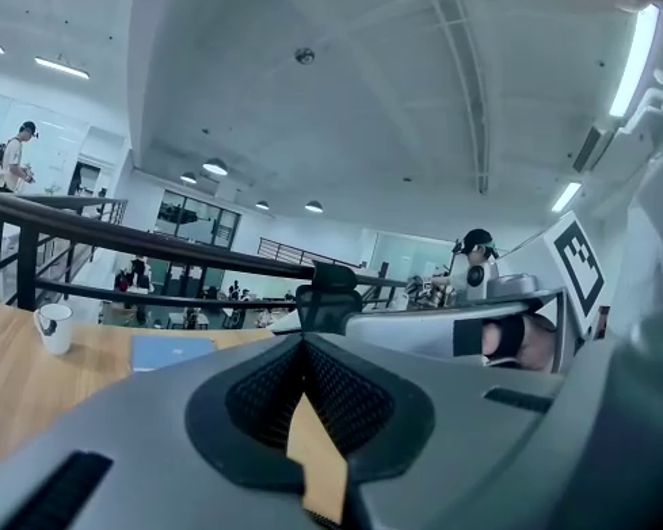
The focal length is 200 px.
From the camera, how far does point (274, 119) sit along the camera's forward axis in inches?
124.36

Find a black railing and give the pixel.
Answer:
(64, 218)

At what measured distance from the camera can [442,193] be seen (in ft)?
16.275

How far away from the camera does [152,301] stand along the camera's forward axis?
0.579m

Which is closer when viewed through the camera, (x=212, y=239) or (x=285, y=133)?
(x=285, y=133)

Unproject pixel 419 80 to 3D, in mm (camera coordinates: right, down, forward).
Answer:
(1274, -2347, 2010)

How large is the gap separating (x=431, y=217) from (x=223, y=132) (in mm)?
5559

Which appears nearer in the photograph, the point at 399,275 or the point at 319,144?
the point at 319,144

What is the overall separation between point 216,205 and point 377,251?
5175mm

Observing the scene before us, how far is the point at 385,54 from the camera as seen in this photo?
5.615 ft

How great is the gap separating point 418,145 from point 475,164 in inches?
49.58

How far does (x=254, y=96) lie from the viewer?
2.555m

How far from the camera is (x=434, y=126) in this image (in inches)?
111.52

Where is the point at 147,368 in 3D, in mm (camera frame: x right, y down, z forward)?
(-381, 241, 317)

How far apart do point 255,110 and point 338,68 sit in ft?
5.790

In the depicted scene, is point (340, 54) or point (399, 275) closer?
point (340, 54)

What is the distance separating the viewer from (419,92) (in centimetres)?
222.2

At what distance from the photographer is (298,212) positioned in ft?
20.122
